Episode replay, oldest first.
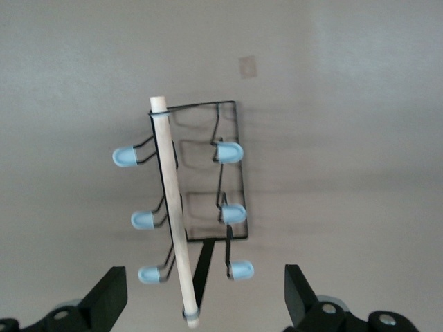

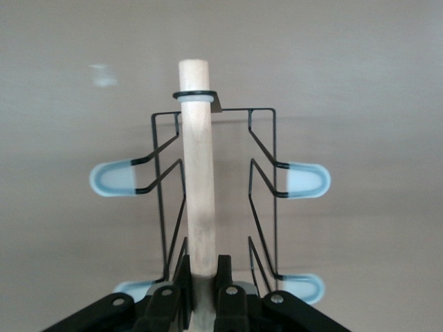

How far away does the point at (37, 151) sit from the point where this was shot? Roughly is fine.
The camera is 405 millimetres from the point at (37, 151).
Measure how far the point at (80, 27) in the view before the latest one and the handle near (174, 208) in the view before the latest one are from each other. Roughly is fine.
approx 319 millimetres
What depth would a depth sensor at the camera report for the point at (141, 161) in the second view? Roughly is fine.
Looks like 156 millimetres.
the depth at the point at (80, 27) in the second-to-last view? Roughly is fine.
The point at (80, 27) in the second-to-last view sits about 387 millimetres away.
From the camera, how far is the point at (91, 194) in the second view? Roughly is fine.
416 millimetres or so.
